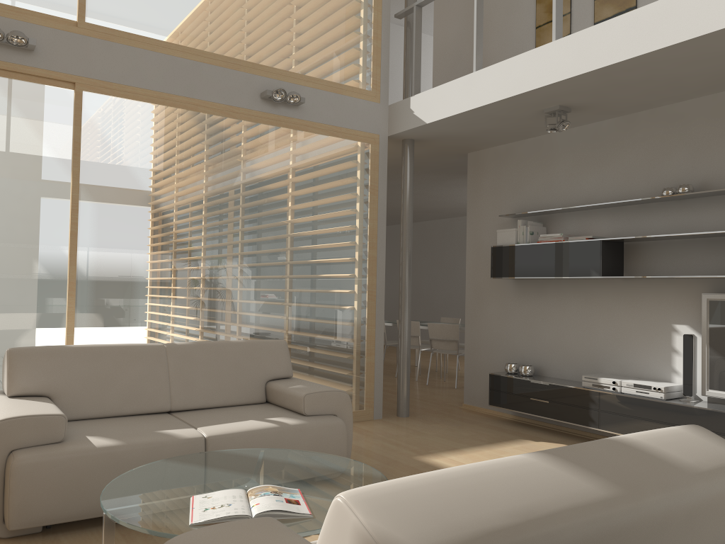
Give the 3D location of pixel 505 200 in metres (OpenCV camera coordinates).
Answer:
(1.42, -0.71, 6.24)

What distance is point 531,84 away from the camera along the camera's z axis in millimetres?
4596

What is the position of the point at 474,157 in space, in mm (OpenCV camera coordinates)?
(1182, -1205, 6616)

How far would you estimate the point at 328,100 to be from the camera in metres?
5.67

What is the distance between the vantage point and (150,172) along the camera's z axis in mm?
4769

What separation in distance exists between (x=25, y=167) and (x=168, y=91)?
1191 millimetres

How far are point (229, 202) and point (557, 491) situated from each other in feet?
13.9

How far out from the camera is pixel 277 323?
5.36 metres

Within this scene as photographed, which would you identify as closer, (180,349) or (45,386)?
(45,386)

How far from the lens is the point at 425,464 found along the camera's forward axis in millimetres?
4410

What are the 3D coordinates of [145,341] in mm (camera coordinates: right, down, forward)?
(-1636, 520, 4733)

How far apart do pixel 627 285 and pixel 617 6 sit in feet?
7.68

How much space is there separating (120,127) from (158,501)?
123 inches

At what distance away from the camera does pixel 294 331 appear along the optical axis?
5.44 metres

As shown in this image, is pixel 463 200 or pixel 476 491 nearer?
pixel 476 491

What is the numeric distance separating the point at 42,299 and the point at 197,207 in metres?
1.30

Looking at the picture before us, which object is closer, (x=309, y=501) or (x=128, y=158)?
(x=309, y=501)

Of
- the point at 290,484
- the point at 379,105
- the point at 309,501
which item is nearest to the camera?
the point at 309,501

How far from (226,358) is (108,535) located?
74.0 inches

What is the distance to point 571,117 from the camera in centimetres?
529

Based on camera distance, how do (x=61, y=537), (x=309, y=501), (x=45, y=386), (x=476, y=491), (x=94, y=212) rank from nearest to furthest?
(x=476, y=491) < (x=309, y=501) < (x=61, y=537) < (x=45, y=386) < (x=94, y=212)

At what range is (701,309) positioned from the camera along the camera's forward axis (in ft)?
14.8

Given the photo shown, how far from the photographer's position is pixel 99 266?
4554mm
